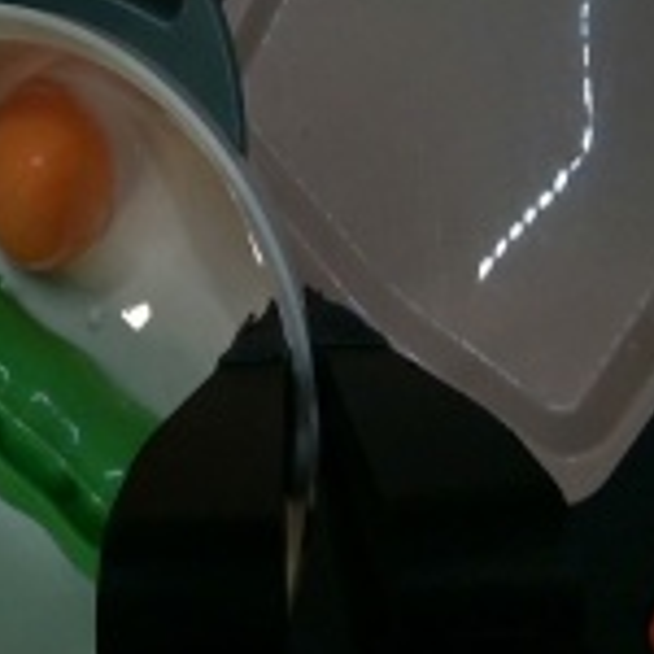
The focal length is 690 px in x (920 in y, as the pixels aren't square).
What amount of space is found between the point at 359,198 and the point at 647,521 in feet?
0.47

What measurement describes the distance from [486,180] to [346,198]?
48mm

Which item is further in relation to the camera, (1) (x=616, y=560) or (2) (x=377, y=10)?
(1) (x=616, y=560)

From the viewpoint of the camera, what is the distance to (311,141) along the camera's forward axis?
237 mm

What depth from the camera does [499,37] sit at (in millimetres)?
232

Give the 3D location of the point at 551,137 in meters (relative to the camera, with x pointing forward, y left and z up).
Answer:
(0.239, -0.077, 0.049)

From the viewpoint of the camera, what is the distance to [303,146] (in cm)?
23.7

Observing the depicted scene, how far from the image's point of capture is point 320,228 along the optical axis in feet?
0.80

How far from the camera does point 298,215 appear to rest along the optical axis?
0.24 m

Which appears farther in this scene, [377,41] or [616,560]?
[616,560]

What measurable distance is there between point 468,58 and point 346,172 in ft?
0.17

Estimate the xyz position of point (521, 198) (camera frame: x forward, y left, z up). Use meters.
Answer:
(0.243, -0.067, 0.034)

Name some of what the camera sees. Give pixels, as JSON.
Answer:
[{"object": "orange ball", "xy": [41, 163]}]

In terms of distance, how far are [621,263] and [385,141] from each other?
8.9cm

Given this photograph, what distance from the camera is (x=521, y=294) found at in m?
0.25

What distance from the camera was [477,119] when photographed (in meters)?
0.24

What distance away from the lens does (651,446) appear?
0.876 feet
